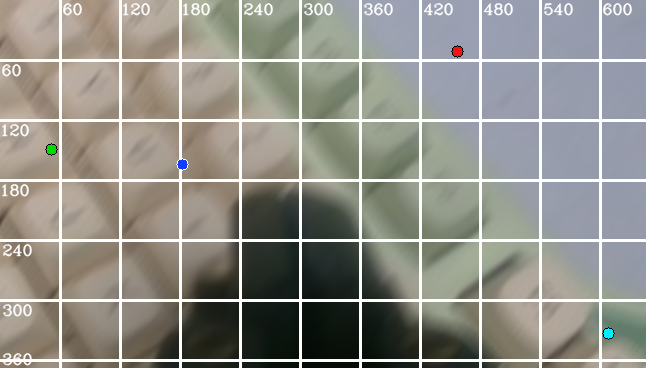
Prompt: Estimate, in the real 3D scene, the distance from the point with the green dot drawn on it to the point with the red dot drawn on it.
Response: ~140 mm

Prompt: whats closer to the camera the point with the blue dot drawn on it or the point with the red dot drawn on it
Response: the point with the blue dot drawn on it

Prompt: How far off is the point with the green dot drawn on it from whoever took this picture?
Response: ~118 mm

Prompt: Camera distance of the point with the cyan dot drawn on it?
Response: ~134 mm

